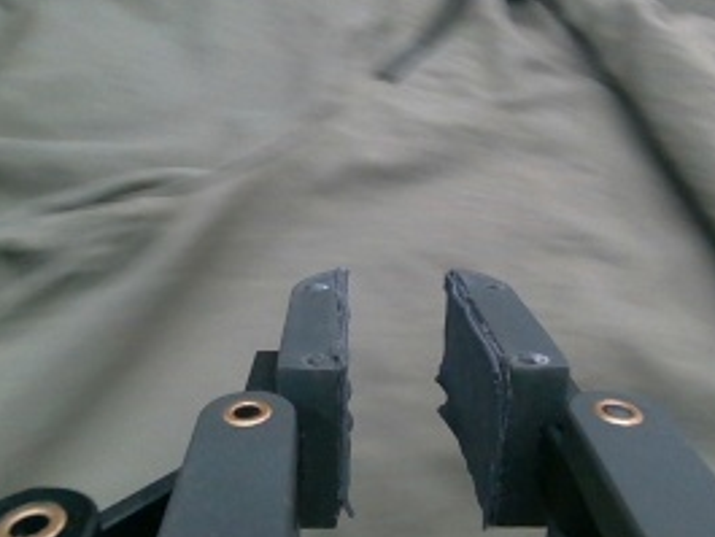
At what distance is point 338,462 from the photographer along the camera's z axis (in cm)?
7.7

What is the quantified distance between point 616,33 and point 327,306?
26.8cm

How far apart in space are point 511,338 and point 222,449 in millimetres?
41

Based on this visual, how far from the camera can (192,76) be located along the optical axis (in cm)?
27.4

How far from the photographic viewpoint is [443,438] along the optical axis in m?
0.157

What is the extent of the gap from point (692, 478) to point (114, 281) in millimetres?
175

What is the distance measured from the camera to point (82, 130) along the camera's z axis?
246mm

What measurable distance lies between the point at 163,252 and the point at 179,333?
3.6 centimetres

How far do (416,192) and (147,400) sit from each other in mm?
120

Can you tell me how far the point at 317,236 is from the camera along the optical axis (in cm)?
20.5

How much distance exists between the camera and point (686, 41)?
0.295 m

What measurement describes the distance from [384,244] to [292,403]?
133 mm

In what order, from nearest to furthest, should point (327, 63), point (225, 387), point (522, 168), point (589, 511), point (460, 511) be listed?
point (589, 511), point (460, 511), point (225, 387), point (522, 168), point (327, 63)

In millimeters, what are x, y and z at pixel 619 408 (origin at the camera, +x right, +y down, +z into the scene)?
(32, 17, 71)

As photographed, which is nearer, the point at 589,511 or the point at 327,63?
the point at 589,511

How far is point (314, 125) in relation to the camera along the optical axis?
9.85 inches

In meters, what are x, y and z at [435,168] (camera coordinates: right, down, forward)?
(0.031, -0.039, 0.232)

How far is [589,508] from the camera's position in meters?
0.061

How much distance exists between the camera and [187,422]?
0.523 feet

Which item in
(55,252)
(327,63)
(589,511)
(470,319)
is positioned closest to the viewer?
(589,511)

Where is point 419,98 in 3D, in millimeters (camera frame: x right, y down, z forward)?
(28, -76, 265)

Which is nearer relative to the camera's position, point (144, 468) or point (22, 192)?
point (144, 468)

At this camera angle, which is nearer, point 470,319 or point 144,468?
point 470,319
